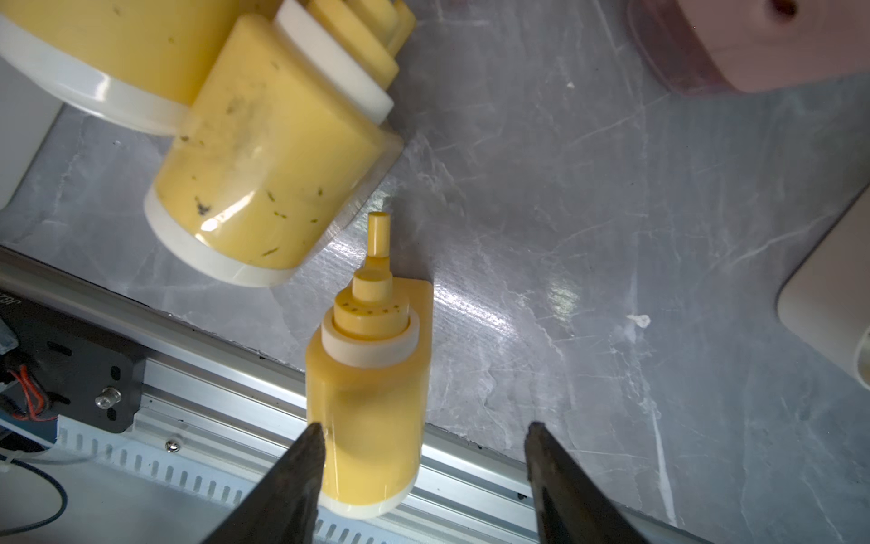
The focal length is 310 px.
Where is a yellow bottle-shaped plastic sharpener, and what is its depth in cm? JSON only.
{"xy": [369, 348], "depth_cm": 9.8}
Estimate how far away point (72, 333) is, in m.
0.187
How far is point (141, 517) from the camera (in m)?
0.252
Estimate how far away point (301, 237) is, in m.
0.091
